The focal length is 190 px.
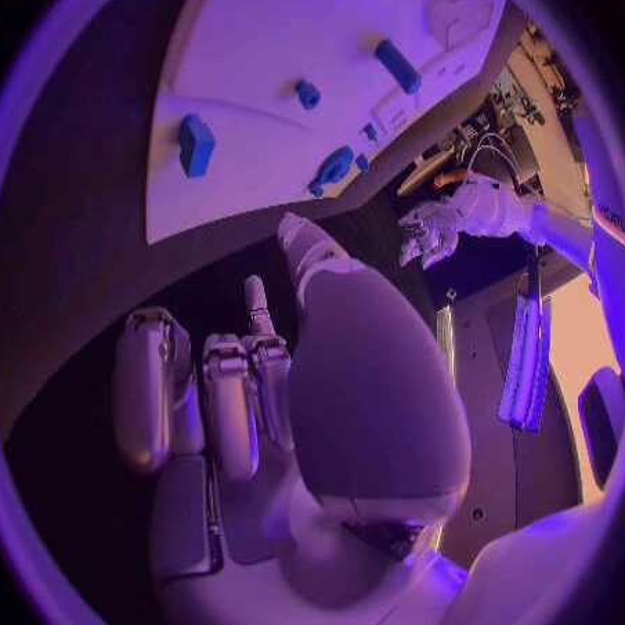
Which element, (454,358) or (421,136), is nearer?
(421,136)

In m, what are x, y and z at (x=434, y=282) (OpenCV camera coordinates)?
(1.940, -0.382, 2.568)

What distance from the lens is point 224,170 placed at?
12.9cm

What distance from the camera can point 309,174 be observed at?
0.776 feet

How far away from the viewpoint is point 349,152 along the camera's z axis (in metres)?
0.224

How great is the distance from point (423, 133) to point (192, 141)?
0.518 meters

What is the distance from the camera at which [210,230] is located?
193 mm

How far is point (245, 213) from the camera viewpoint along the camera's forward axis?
0.726 feet

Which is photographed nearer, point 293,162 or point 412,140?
point 293,162

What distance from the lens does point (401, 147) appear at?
1.144ft

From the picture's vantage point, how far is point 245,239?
293mm

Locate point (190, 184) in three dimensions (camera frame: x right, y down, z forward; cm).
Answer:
(-9.4, -8.0, 11.3)

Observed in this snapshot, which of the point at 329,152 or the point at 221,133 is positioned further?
the point at 329,152

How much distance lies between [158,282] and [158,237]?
81 mm

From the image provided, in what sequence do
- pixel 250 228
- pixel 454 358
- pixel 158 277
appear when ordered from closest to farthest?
pixel 158 277, pixel 250 228, pixel 454 358

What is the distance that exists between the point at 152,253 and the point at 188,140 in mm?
118

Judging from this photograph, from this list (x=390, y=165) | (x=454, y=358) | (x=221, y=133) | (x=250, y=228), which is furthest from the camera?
(x=454, y=358)

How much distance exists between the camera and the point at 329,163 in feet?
0.737

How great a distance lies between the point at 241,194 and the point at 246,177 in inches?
0.84

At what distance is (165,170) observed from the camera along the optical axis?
8.6 cm

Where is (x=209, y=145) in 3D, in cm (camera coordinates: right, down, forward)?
(-5.4, -7.2, 7.5)

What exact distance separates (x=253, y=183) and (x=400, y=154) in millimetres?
436

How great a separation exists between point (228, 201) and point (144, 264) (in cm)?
10.4
